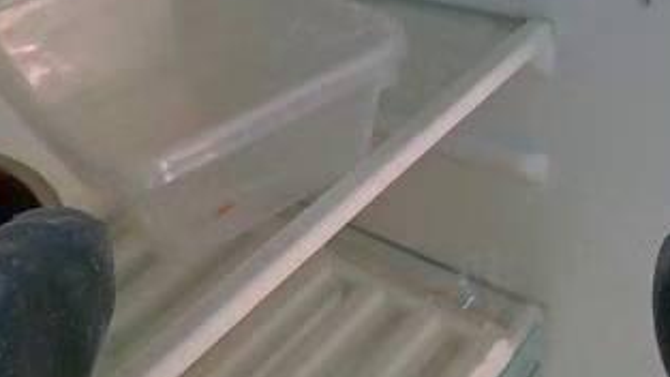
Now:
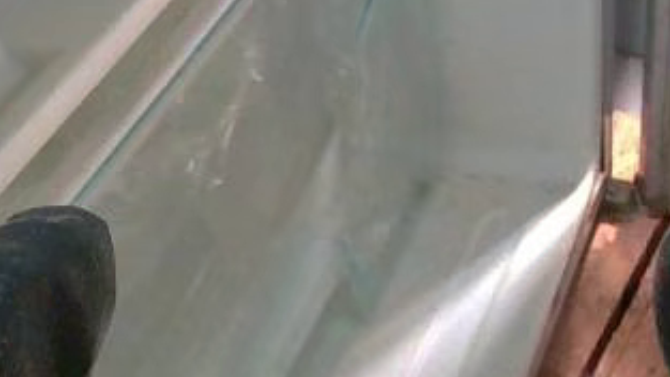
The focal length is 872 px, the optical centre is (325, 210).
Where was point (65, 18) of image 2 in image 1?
out of view
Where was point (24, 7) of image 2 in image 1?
out of view
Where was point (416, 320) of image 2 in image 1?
out of view
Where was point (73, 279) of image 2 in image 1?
on the gripper
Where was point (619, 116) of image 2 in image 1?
out of view
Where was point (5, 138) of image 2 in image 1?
out of view
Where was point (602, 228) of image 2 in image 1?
out of view
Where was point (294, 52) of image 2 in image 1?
out of view
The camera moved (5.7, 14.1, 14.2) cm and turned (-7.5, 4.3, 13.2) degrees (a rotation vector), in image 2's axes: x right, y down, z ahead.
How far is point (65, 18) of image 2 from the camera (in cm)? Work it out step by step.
Same point in image 1: out of view, so can't triangulate
Depth: about 24.5 cm
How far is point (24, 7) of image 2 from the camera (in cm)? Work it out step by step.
Same point in image 1: out of view, so can't triangulate
Depth: about 25.2 cm
